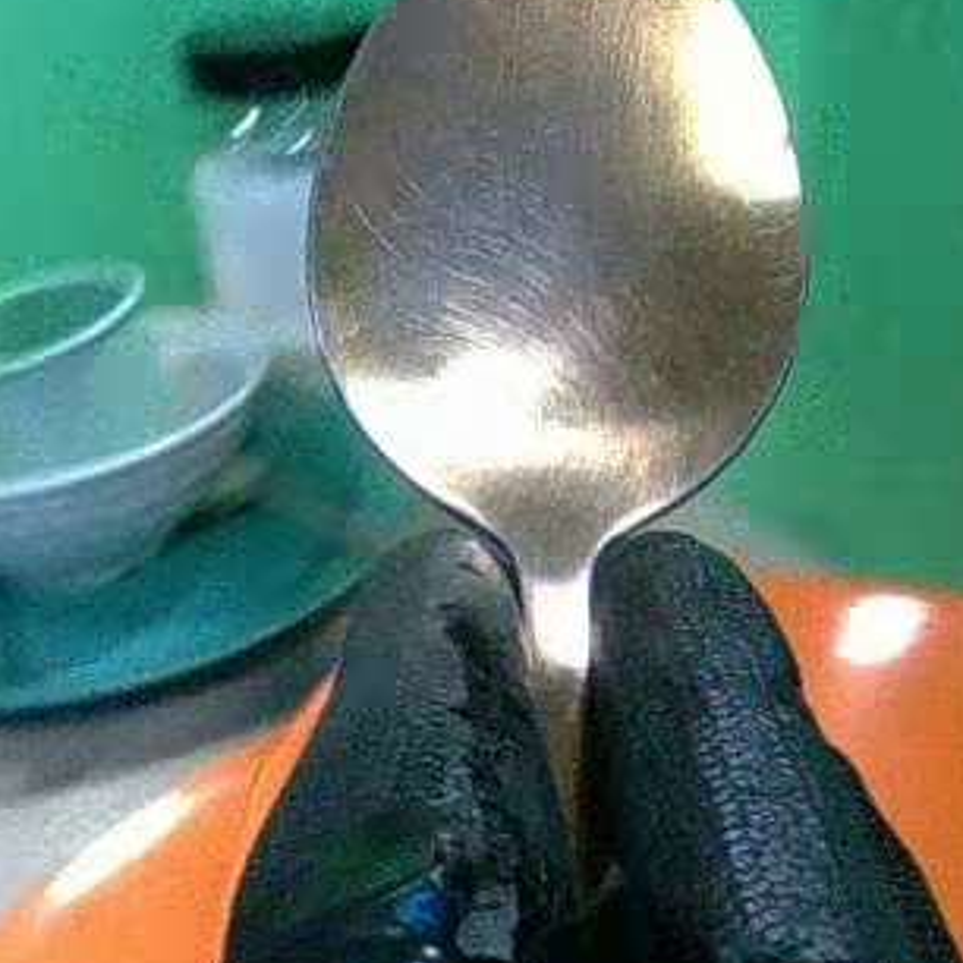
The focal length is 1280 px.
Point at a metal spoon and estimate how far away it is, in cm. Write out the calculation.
Pixel: (555, 225)
Endpoints: (312, 230), (754, 430)
Apparent size = √((754 - 312)² + (430 - 230)²) = 485 px
Actual size ≈ 4.4 cm
Distance = focal length · actual size / apparent size = 1280 · 4.4 / 485 = 11.6 cm
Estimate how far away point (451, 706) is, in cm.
6.9
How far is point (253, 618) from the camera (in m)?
0.398
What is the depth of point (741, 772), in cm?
6.6
